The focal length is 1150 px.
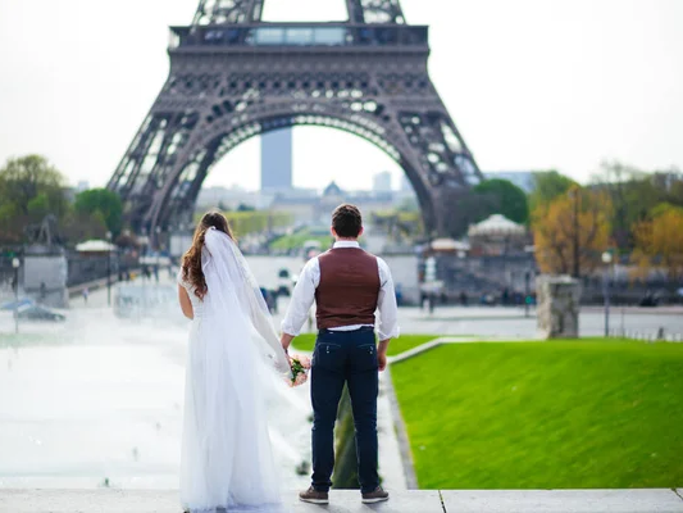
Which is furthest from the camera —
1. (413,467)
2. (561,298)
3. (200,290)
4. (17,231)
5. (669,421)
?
(17,231)

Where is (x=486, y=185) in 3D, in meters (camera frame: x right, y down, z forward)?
(9.56, -4.69, 75.76)

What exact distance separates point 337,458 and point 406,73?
177ft

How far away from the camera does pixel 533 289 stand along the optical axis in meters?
63.3

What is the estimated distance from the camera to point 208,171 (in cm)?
7681

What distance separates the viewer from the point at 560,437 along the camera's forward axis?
50.5 feet

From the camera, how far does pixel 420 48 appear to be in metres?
65.4

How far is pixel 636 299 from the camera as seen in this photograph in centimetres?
5363

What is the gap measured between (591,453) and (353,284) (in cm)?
746

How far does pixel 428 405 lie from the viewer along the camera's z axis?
2066 centimetres

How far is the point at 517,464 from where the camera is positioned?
15.3 meters

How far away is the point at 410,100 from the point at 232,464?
58.8 m

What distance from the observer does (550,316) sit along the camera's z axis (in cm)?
2677

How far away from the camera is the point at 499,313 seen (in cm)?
4697

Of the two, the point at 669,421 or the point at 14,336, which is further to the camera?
the point at 14,336

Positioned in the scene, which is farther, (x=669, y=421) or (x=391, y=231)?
(x=391, y=231)

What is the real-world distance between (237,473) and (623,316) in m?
34.5

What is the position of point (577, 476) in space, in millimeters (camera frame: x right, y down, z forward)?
(2854, 2660, 13892)

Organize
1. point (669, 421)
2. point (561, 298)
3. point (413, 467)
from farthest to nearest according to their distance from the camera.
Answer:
point (561, 298), point (413, 467), point (669, 421)

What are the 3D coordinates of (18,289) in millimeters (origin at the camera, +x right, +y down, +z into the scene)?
(-12066, 1221, 42868)

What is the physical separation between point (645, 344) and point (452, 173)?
45.4 metres

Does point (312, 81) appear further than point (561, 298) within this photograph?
Yes

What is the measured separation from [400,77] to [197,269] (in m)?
59.8
